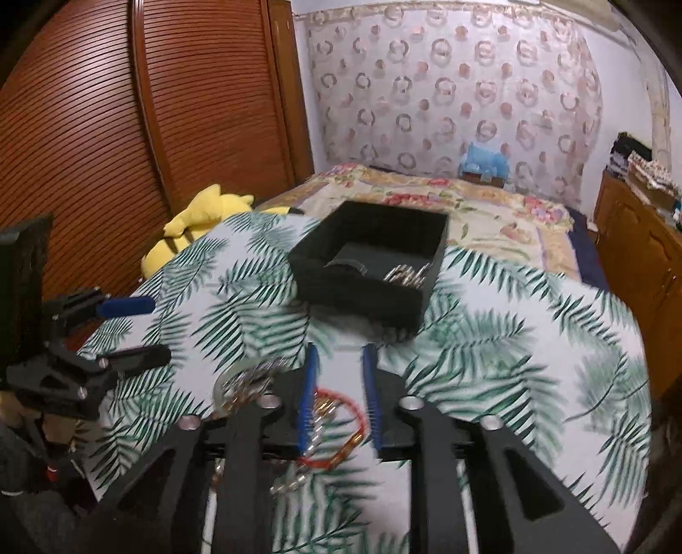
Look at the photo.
Quick one: depth of the spot at pixel (404, 111)? Answer: About 1.63 m
how far away is the spot at pixel (540, 350) from the camera in this shot Answer: About 0.18 m
Quick one: depth of the spot at pixel (399, 432)? Answer: About 0.07 m
How far back from the lens is the spot at pixel (342, 109)? Answer: About 1.85 m
